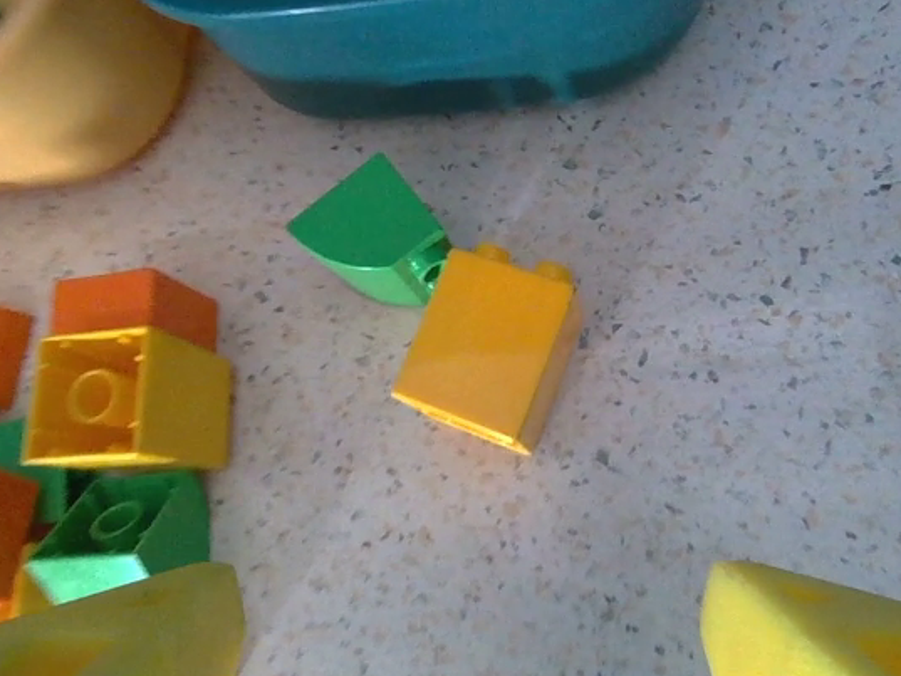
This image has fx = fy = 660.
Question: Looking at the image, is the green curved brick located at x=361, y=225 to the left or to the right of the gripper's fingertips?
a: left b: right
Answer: a

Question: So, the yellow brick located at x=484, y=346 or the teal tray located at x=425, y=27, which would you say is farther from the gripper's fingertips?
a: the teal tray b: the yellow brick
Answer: a

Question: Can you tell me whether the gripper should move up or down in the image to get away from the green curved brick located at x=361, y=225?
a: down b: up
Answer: a

